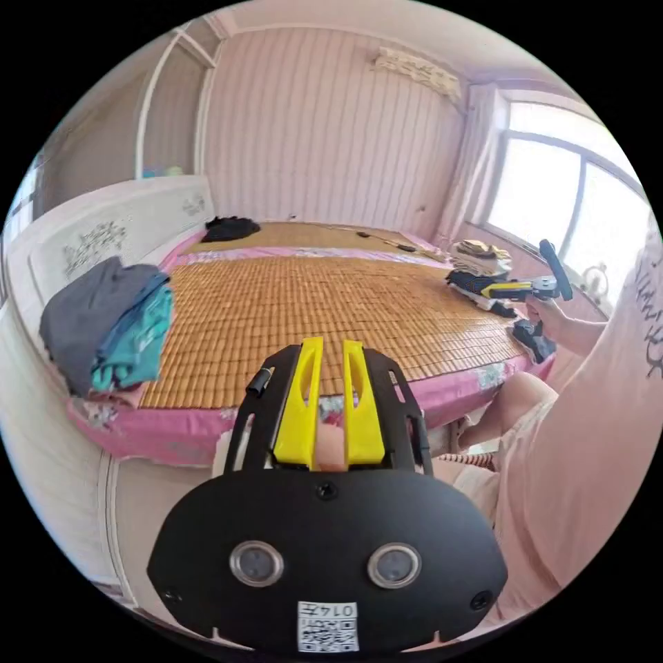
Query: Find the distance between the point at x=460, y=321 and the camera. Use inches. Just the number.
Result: 31.9
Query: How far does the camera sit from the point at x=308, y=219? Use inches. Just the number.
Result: 81.5
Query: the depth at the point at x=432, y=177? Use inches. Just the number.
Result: 71.4
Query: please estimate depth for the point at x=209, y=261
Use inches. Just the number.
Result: 40.1
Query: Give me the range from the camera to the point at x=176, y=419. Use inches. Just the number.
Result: 14.4
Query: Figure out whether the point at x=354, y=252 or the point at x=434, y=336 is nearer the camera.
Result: point at x=434, y=336
